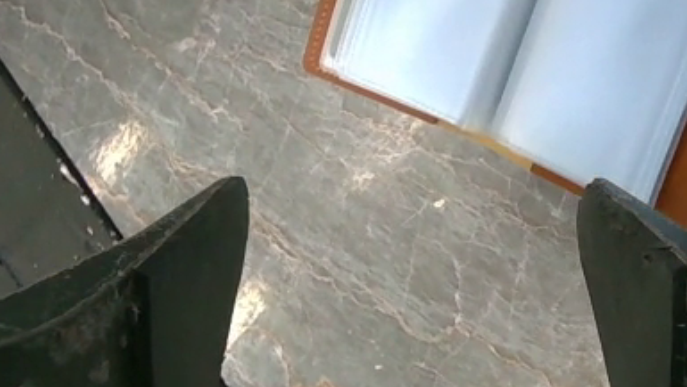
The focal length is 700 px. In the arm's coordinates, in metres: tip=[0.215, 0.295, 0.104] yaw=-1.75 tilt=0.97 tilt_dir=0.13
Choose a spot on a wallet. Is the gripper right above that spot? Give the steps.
Wallet: pixel (579, 2)
Going straight down, the gripper lands at: (520, 169)
Error right in the image ≈ 0.023 m
Error up in the image ≈ 0.051 m
Image right, in the arm's axes = (cos(yaw), sin(yaw)) = (cos(-1.75), sin(-1.75)) = (-0.178, -0.984)
Image up, in the arm's axes = (-sin(yaw), cos(yaw)) = (0.984, -0.178)
Move = error right × image right + error up × image up = 0.023 × (-0.178, -0.984) + 0.051 × (0.984, -0.178) = (0.046, -0.032) m
New position = tip + move = (0.215, 0.295) + (0.046, -0.032) = (0.261, 0.263) m
Distance to move = √(0.046² + (-0.032)²) = 0.056 m
Lined up (within 0.02 m)? 0.056 ≥ 0.02, so no
